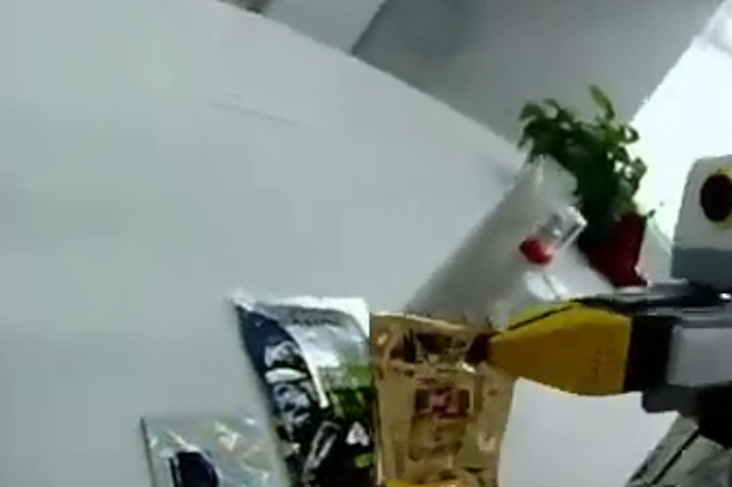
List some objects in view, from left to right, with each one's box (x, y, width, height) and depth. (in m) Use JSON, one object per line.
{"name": "clear plastic packet", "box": [404, 157, 180, 169], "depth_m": 0.317}
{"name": "green potted plant", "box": [519, 85, 128, 202], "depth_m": 0.929}

